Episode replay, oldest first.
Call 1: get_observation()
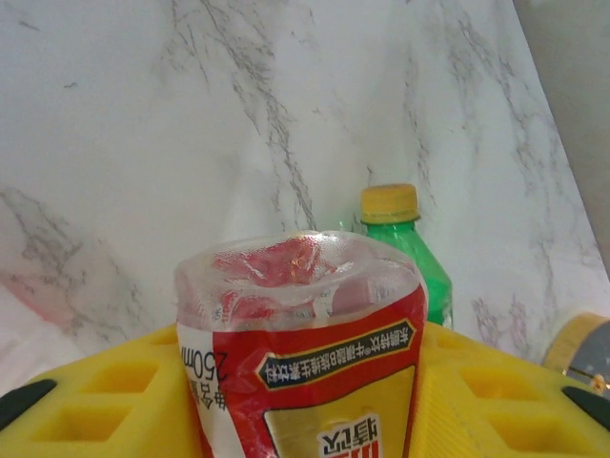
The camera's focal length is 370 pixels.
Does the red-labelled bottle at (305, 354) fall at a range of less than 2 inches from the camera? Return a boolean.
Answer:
False
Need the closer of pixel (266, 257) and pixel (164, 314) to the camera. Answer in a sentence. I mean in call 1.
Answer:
Pixel (266, 257) is nearer the lens.
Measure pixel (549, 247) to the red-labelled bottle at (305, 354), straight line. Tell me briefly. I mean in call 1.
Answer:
~14.3 inches
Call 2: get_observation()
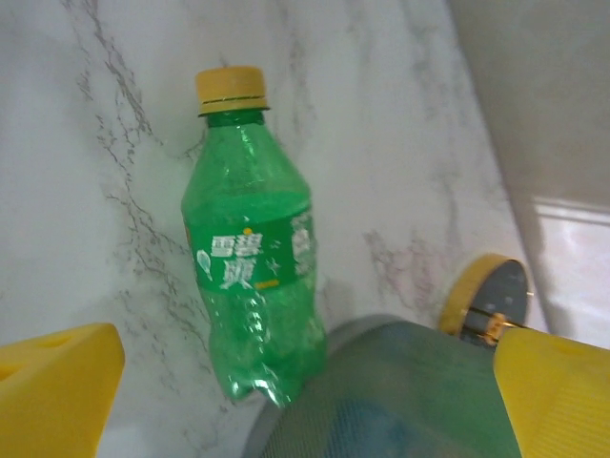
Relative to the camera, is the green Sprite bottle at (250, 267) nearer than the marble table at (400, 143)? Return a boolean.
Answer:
True
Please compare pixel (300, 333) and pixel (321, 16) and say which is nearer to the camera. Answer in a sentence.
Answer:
The closer one is pixel (300, 333).
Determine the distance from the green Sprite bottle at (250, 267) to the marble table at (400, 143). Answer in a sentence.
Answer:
It's about 6.9 inches.
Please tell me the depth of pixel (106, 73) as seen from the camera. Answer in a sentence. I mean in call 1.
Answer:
It's roughly 6.3 inches from the lens.
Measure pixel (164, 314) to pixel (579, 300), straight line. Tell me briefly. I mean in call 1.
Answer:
About 16.2 inches, straight-line.
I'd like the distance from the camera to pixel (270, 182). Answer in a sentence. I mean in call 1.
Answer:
It's roughly 8.0 inches from the lens.
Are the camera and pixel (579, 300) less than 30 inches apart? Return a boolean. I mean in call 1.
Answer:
True
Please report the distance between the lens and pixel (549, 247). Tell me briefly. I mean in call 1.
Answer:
Depth: 13.7 inches.
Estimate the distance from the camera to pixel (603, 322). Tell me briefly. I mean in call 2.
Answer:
Around 19.6 inches.
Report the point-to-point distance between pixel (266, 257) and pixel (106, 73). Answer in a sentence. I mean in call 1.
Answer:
I'd say 4.8 inches.
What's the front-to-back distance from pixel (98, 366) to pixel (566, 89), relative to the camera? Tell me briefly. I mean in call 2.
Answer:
By about 8.4 inches.
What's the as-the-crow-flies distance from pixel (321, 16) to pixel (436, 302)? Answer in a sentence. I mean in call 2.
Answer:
I'd say 10.4 inches.
